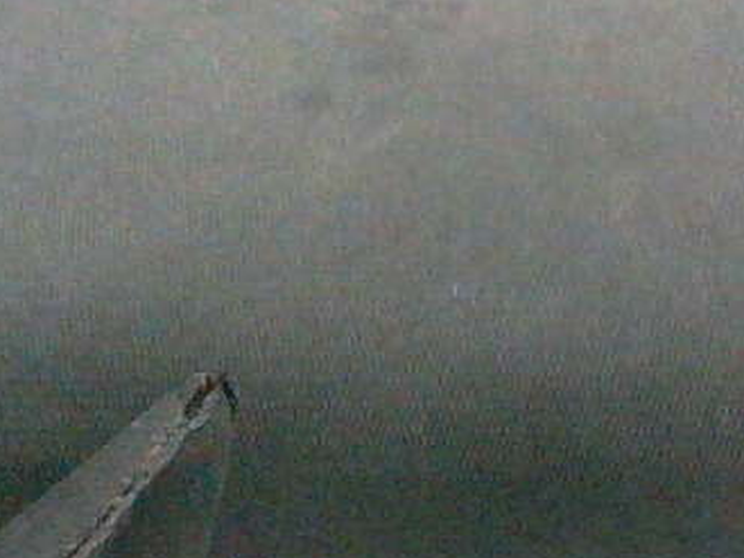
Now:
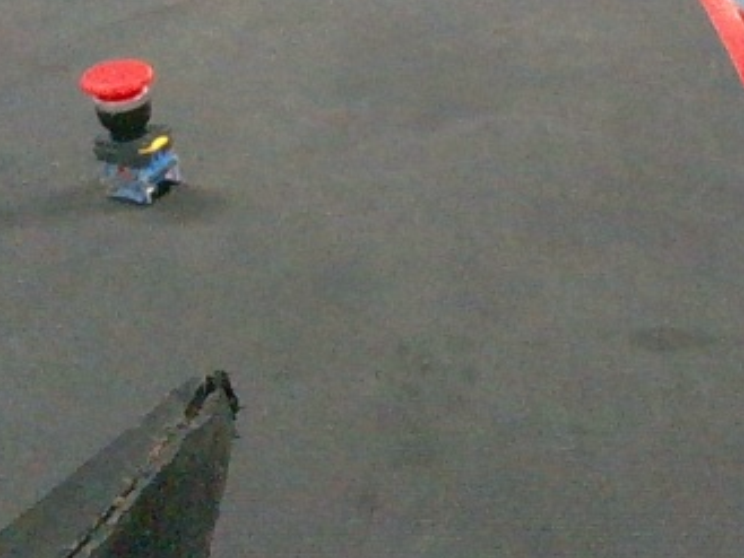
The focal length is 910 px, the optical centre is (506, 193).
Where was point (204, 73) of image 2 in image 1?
out of view
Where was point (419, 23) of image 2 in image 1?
out of view
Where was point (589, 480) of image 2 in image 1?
[611, 78]
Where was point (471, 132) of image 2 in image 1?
out of view
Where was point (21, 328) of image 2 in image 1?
out of view
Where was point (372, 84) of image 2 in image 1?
out of view
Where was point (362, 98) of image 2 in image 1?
out of view
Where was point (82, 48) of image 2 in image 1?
out of view
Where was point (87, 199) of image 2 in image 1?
out of view
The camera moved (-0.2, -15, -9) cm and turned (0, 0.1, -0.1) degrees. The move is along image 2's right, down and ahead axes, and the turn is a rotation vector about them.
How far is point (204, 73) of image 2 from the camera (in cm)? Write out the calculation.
Same point in image 1: out of view, so can't triangulate
Depth: about 71.0 cm
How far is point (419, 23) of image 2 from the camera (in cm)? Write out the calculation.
Same point in image 1: out of view, so can't triangulate
Depth: about 80.5 cm
